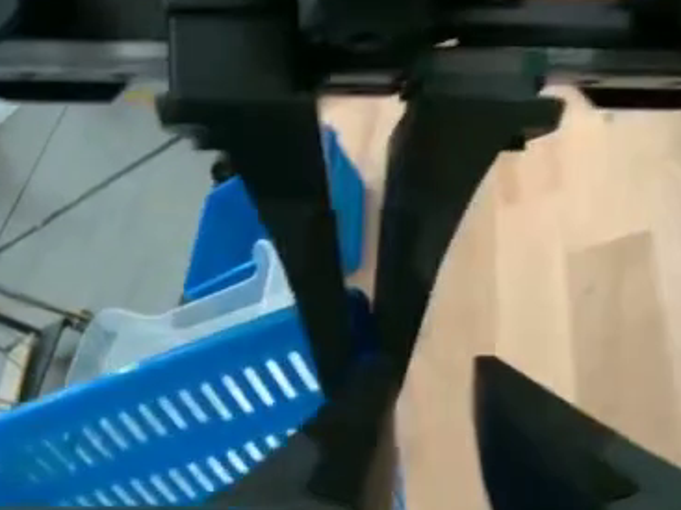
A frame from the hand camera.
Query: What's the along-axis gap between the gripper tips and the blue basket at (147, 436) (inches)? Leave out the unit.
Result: 2.3
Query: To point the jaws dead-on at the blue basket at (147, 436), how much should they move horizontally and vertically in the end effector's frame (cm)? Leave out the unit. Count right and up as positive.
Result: (-8.2, -5.2)
